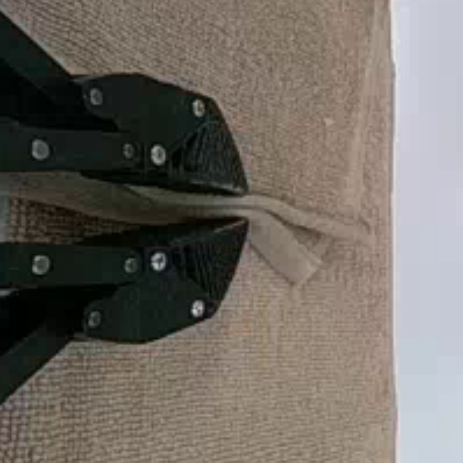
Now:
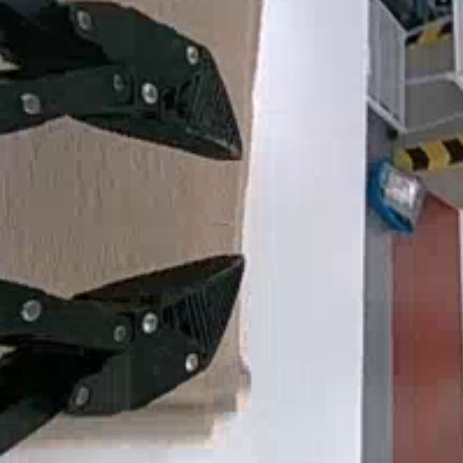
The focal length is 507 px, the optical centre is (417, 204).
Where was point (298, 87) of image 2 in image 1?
[426, 144]
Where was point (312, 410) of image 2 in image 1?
out of view
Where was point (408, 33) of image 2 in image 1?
out of view
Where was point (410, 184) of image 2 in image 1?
out of view
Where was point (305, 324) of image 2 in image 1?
[451, 451]
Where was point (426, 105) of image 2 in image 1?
out of view
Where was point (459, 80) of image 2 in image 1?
out of view
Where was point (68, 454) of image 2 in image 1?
out of view
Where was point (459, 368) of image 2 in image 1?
out of view
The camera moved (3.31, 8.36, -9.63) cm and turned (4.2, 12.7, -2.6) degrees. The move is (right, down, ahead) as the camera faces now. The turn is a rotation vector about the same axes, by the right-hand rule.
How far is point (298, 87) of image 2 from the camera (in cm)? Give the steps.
In image 1: (426, 144)
Lens distortion: small
Without the rotation = (426, 144) rotated by (-4.2, -12.7, 2.6) degrees = (314, 179)
Disparity in y = 179 − 87 = 92 px
Pixels from centre = 179 − 204 = -25 px
Depth = (focal length × move down − pixels from centre × move ahead) ÷ disparity = (507 × 8.36 − (-25) × (-9.63)) ÷ 92 = (4238.52 − 240.75) ÷ 92 = 3997.77 ÷ 92 = 43.5 cm
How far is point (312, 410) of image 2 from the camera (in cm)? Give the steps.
In image 1: out of view, so can't triangulate
Estimated depth ≈ 39.0 cm
